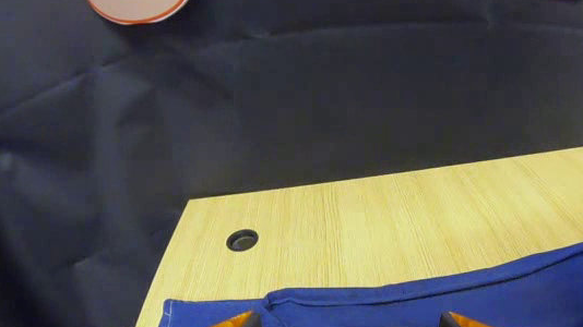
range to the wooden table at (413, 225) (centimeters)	54.2
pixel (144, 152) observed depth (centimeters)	65.0
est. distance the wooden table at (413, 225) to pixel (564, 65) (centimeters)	44.5
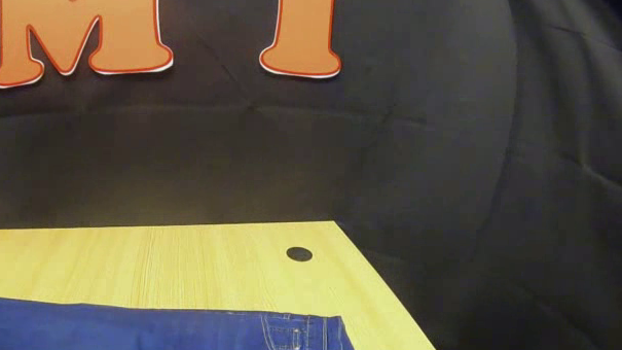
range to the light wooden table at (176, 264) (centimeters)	55.3
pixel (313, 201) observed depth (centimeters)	75.4
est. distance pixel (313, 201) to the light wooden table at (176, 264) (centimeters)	34.4
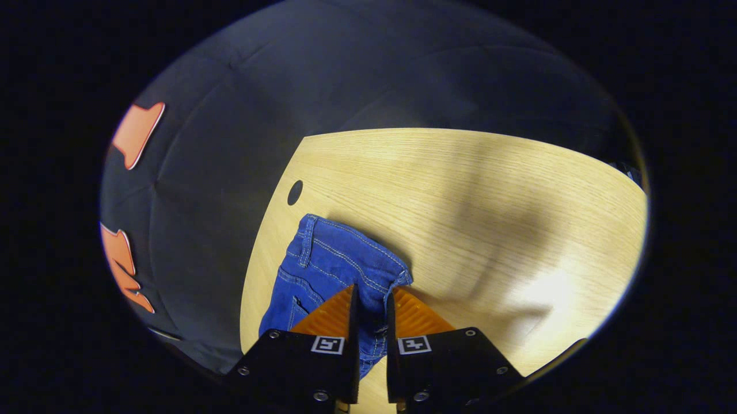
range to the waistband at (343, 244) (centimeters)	16.1
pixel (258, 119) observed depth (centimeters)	30.8
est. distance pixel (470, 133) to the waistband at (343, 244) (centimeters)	16.1
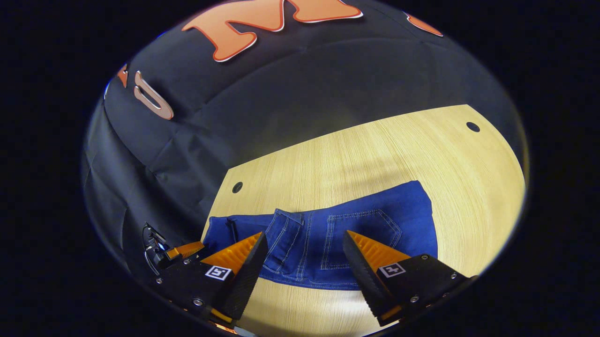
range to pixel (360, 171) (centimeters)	34.5
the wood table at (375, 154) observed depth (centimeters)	35.2
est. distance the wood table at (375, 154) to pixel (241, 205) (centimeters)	45.0
